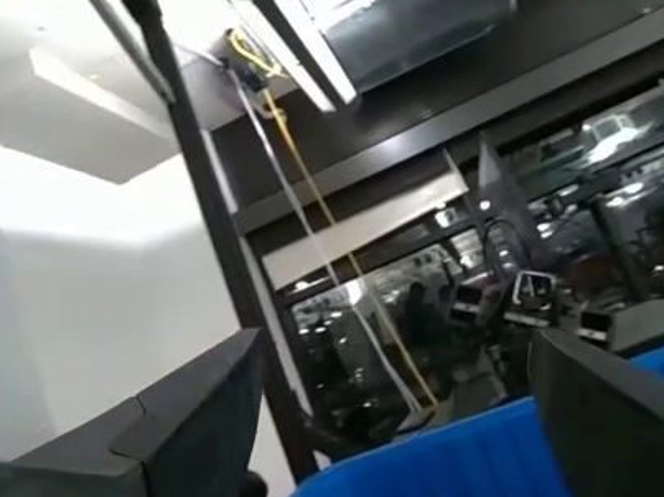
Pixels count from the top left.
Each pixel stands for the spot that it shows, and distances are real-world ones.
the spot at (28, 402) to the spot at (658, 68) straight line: 4.2 meters
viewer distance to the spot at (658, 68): 3.5 meters
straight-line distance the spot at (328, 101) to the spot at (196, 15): 1.0 meters
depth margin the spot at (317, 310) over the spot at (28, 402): 1.2 meters
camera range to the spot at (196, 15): 3.0 meters
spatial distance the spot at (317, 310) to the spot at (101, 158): 1.8 meters
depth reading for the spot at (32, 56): 2.7 meters
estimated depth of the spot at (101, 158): 3.6 meters
